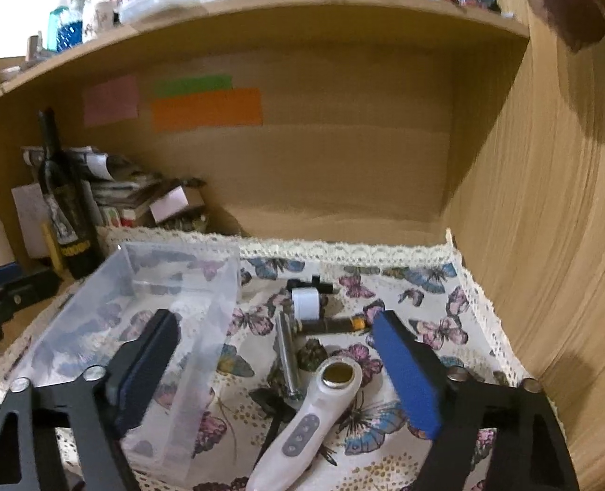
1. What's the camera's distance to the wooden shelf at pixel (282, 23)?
24.4 cm.
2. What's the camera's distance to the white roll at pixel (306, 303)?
32.4 cm.
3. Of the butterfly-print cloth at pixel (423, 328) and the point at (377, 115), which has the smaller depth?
The butterfly-print cloth at pixel (423, 328).
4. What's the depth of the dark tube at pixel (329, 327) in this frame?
31.6 cm.
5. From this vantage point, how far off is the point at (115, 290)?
30.8 cm.
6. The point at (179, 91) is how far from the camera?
41.4 cm.
